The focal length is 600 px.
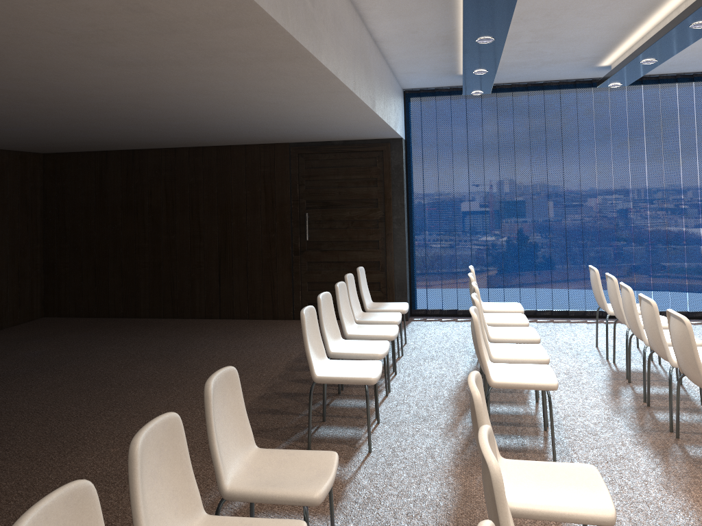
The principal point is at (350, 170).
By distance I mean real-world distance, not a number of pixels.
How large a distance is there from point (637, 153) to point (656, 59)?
232cm

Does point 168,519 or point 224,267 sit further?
point 224,267

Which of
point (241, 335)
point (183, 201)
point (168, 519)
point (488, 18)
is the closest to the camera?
point (168, 519)

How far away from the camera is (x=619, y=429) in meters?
4.22

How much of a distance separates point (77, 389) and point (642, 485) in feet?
15.2

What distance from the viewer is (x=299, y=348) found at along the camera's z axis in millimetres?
6741

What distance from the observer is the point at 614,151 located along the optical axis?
782 centimetres

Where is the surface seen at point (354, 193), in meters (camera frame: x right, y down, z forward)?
(0.05, 0.32, 8.23)

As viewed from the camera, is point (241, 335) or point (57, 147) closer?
point (241, 335)

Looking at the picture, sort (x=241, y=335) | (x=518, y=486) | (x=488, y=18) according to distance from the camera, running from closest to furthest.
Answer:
1. (x=518, y=486)
2. (x=488, y=18)
3. (x=241, y=335)

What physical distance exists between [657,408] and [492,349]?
132cm

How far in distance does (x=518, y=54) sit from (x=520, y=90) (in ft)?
5.77

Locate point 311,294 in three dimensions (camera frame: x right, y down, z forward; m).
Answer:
(-0.54, 1.72, 8.29)

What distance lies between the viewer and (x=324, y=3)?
3570 mm

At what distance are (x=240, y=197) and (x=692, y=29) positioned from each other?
231 inches

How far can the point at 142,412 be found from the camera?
4.82 meters

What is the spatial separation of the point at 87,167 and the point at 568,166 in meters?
6.87

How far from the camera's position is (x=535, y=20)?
516cm

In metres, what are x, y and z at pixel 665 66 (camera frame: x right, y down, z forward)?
(3.80, -1.25, 7.26)

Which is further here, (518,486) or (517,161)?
(517,161)

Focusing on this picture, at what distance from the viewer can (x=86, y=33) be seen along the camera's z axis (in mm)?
2727

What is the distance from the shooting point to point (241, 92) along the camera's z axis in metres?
4.32

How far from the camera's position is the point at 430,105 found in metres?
8.30
